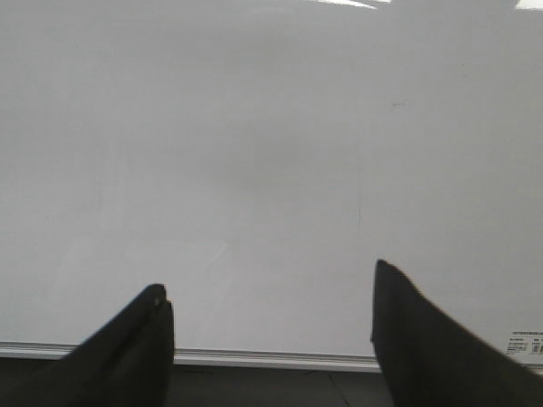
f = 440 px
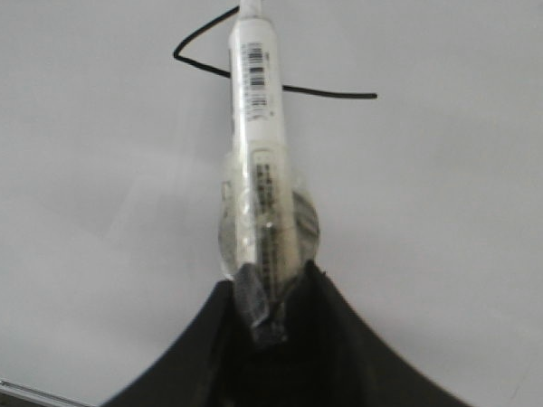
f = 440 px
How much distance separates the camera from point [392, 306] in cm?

23.4 cm

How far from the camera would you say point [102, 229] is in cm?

24.9 cm

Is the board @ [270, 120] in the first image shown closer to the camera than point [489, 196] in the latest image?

no

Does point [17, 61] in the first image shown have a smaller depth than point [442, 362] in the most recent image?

no

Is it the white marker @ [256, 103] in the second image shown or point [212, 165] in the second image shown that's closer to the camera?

the white marker @ [256, 103] in the second image shown

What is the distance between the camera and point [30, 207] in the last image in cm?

25.2 cm

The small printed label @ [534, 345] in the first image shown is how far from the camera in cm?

42.2 cm

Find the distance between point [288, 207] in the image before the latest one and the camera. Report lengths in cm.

37.5 cm

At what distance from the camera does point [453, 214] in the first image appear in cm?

37.5 cm

